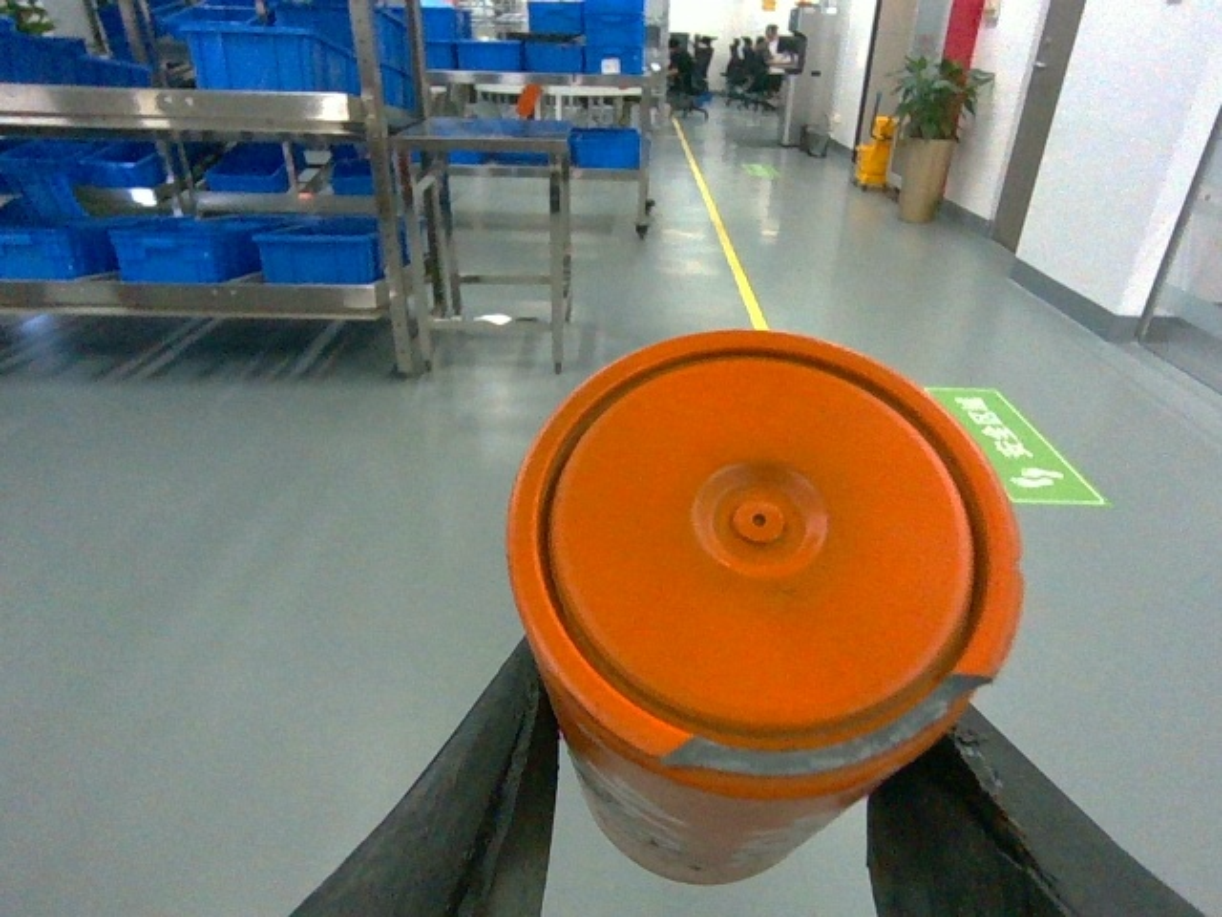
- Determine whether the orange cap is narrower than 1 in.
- no
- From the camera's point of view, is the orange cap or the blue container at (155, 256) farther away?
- the blue container
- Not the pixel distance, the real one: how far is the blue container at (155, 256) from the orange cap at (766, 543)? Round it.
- 105 in
